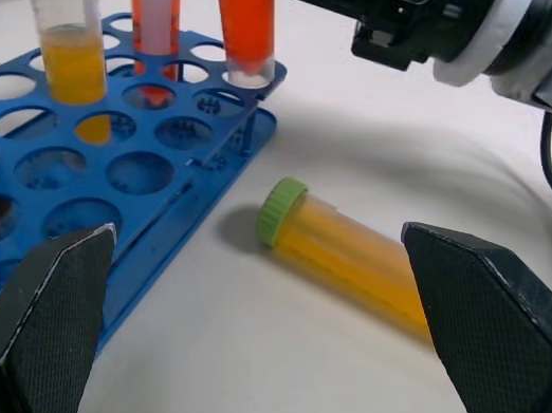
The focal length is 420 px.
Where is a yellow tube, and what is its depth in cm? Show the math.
Position in the image: (351, 260)
Opposite edges: (336, 290), (373, 230)
Apparent size = √((373 − 336)² + (290 − 230)²) = 70 px
Real size ≈ 3.3 cm
Distance from the camera = focal length × real size ÷ apparent size = 420 × 3.3 ÷ 70 = 19.8 cm
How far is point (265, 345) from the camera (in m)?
0.171
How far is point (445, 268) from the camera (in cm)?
8.2
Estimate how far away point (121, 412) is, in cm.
14.7
